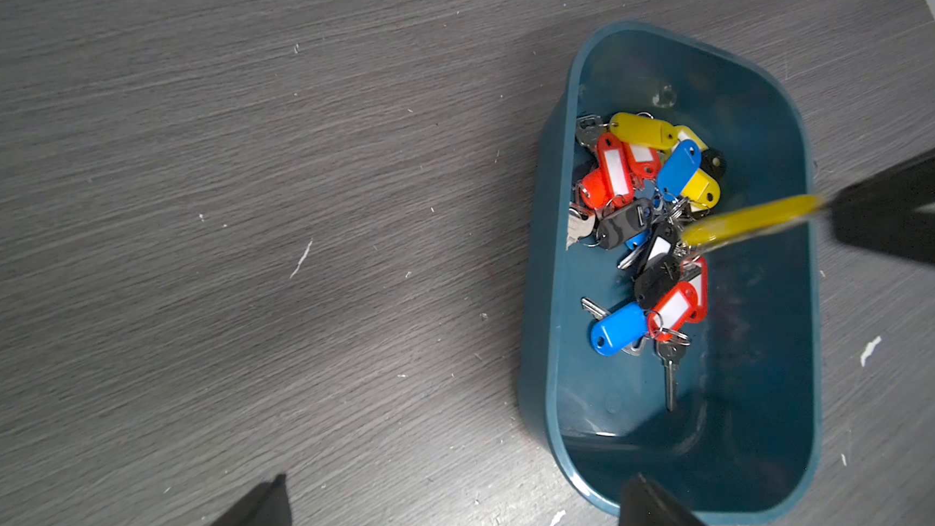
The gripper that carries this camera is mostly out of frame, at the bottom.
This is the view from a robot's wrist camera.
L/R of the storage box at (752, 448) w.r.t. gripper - Right
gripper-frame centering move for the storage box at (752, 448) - 18.2 cm to the right; 8.4 cm down
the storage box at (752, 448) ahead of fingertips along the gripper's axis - 9.3 cm
